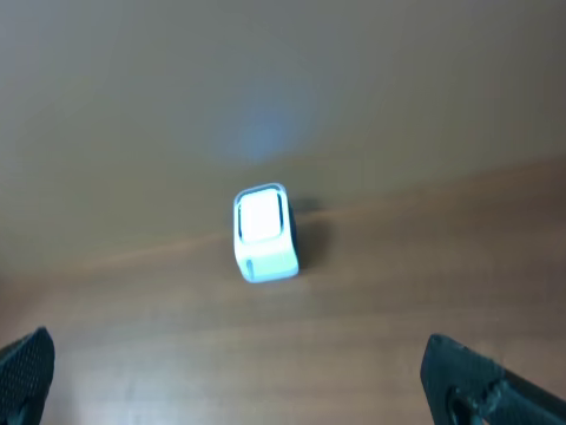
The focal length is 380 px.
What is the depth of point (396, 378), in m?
0.403
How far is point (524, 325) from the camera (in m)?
0.394
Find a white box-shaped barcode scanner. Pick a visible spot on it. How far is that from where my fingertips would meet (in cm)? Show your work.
Where the fingertips would meet: pixel (237, 352), depth ≈ 9.5 cm
White box-shaped barcode scanner: pixel (263, 222), depth ≈ 58.7 cm
Ahead = object depth - fingertip depth = 58.7 - 9.5 = 49.2 cm
Right of the fingertips ≈ 3.9 cm
Down from the fingertips ≈ -1.8 cm
Distance = sqrt(ahead^2 + right^2 + down^2) = sqrt(49.2^2 + 3.9^2 + (-1.8)^2) = 49.4 cm
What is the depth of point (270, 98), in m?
0.575
